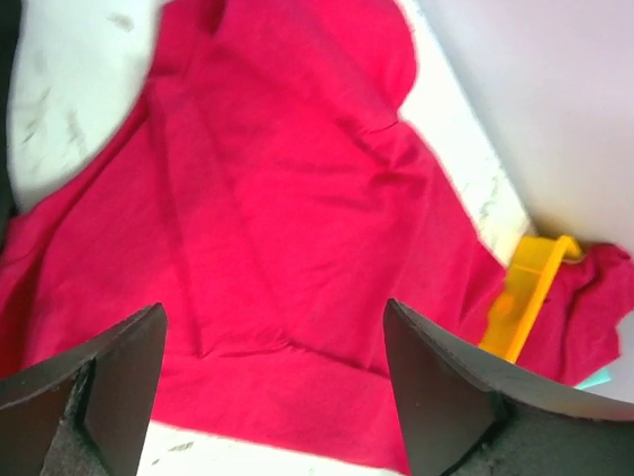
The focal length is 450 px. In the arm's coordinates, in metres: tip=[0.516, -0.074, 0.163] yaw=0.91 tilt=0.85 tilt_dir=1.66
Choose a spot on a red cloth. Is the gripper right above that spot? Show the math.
Red cloth: at (264, 200)
Where the gripper would land: (115, 228)
Offset right in the image ≈ 0.107 m
Offset up in the image ≈ 0.001 m
Image right, in the arm's axes = (cos(yaw), sin(yaw)) = (cos(0.91), sin(0.91)) = (0.614, 0.790)
Image up, in the arm's axes = (-sin(yaw), cos(yaw)) = (-0.790, 0.614)
Move = offset right * image right + offset up * image up = 0.107 * (0.614, 0.790) + 0.001 * (-0.790, 0.614) = (0.065, 0.085) m
Target = tip + move = (0.516, -0.074) + (0.065, 0.085) = (0.581, 0.011) m
Distance to move = sqrt(0.065^2 + 0.085^2) = 0.107 m
Lined up (within 0.02 m)? 0.107 >= 0.02, so no
